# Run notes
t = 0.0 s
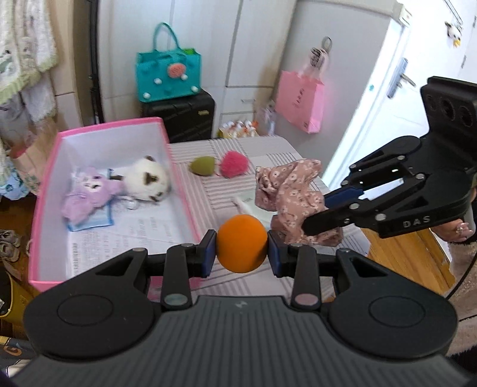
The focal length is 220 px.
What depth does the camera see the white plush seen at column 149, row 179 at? The camera is 13 in from the white plush seen at column 149, row 179.
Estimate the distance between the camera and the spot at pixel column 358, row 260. Approximately 3 in.
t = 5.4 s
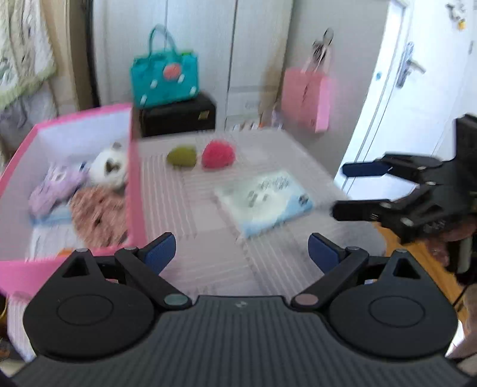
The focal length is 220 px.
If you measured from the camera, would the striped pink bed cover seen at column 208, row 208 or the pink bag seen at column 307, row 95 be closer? The striped pink bed cover is closer.
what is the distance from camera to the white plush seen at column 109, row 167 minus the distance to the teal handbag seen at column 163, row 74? Approximately -21 in.
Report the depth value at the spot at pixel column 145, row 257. 4 in.
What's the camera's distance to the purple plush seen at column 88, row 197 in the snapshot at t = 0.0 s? I'd say 11 in.
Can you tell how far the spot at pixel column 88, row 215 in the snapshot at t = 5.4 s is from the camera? The depth is 9 in.
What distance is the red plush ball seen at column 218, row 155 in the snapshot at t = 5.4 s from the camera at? It's roughly 15 in from the lens.
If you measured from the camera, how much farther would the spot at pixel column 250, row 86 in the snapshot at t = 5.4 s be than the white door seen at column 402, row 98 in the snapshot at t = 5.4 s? It's 18 in farther away.
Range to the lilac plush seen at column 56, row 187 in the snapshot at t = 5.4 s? 9 in or so.
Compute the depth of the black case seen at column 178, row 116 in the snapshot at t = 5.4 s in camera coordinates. I'd estimate 36 in.
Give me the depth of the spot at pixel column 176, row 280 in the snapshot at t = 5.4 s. 9 in or so.
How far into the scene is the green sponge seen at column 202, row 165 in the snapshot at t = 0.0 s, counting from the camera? It's about 17 in away.
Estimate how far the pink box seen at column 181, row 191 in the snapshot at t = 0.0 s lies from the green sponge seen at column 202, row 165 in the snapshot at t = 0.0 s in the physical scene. approx 7 in
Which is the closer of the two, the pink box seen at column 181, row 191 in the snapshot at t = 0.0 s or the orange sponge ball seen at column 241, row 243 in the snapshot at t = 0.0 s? It looks like the orange sponge ball is nearer.
